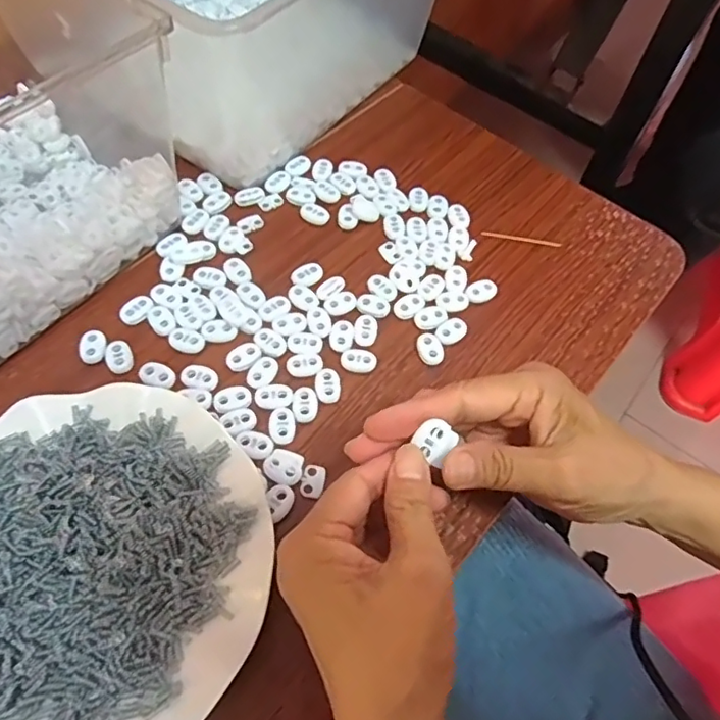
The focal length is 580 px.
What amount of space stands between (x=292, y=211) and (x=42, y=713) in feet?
1.094

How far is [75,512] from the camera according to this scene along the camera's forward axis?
0.960ft

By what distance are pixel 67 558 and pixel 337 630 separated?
0.147 meters

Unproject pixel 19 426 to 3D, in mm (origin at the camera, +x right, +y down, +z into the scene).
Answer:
(-185, 36, 315)

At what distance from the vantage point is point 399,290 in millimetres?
397

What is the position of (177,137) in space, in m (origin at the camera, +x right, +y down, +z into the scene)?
(-0.135, -0.165, 0.428)

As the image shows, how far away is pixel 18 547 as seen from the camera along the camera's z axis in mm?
283

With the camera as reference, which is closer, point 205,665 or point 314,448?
point 205,665

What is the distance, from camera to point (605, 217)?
1.497 feet

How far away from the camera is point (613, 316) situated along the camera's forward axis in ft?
1.325

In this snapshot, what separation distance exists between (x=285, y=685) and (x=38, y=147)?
407mm

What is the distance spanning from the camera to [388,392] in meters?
0.364

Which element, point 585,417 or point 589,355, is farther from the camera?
point 589,355

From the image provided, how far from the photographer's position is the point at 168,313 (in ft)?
1.236

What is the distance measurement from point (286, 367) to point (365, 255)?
0.109 metres

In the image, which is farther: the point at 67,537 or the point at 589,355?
the point at 589,355

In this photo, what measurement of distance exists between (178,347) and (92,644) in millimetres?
170

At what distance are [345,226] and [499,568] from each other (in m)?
0.284

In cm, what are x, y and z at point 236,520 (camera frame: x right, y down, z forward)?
(-6.3, 8.2, 29.5)

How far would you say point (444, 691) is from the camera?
0.698 ft

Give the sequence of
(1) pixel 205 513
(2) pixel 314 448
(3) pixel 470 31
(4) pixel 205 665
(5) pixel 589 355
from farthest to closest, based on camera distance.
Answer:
(3) pixel 470 31 > (5) pixel 589 355 > (2) pixel 314 448 > (1) pixel 205 513 > (4) pixel 205 665

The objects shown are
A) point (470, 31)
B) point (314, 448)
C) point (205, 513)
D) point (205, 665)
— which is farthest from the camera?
point (470, 31)

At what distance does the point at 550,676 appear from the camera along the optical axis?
1.309ft
